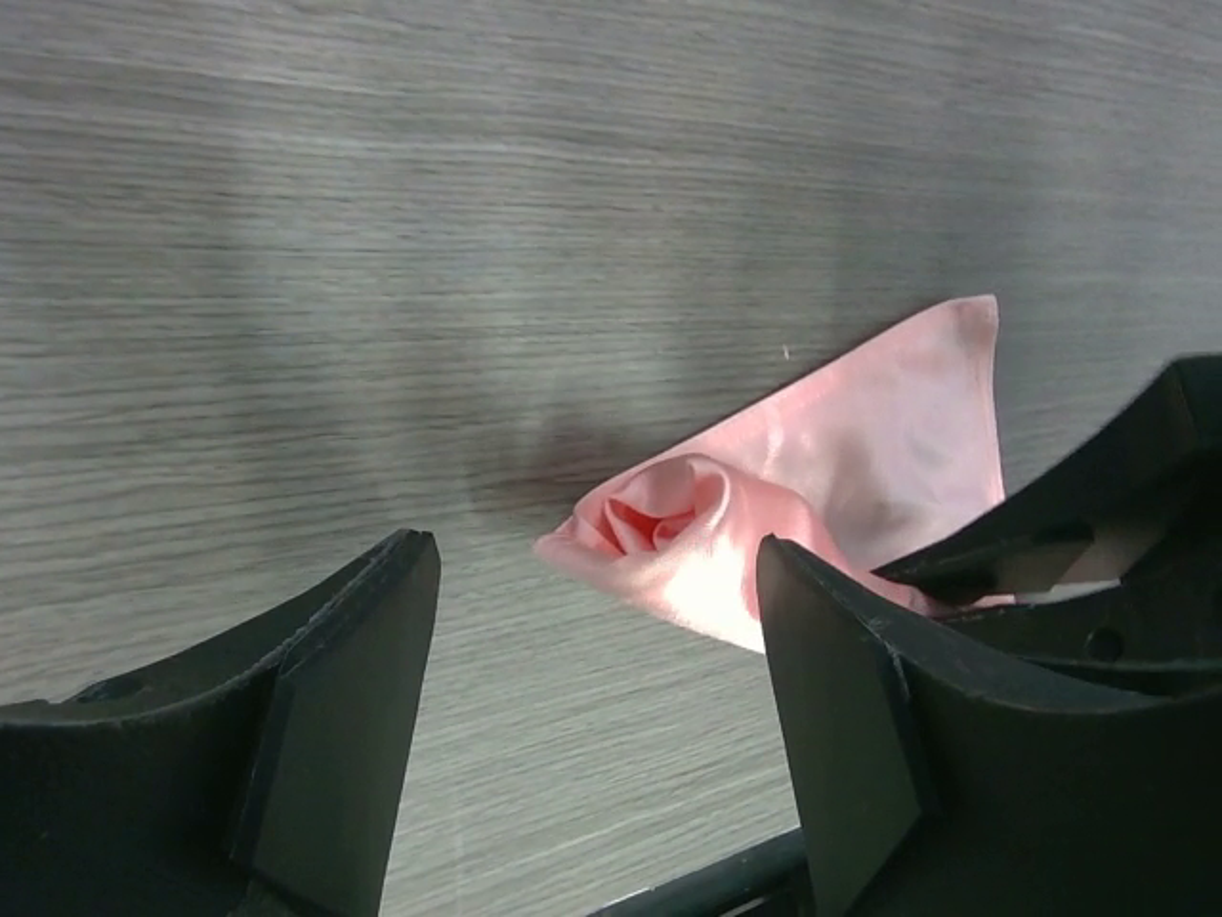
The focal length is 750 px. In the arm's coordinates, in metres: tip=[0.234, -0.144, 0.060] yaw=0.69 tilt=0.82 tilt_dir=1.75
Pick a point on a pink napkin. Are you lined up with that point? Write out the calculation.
Pink napkin: at (867, 459)
Where the gripper would land if lowered vertically: (508, 502)
Offset right in the image ~ 0.123 m
Offset up in the image ~ 0.002 m
Image right, in the arm's axes = (cos(yaw), sin(yaw)) = (cos(0.69), sin(0.69)) = (0.771, 0.637)
Image up, in the arm's axes = (-sin(yaw), cos(yaw)) = (-0.637, 0.771)
Move = offset right * image right + offset up * image up = 0.123 * (0.771, 0.637) + 0.002 * (-0.637, 0.771) = (0.094, 0.080) m
Goal = tip + move = (0.234, -0.144) + (0.094, 0.080) = (0.328, -0.064) m
Length of the move = sqrt(0.094**2 + 0.080**2) = 0.123 m
Lined up (within 0.02 m)? 0.123 >= 0.02, so no
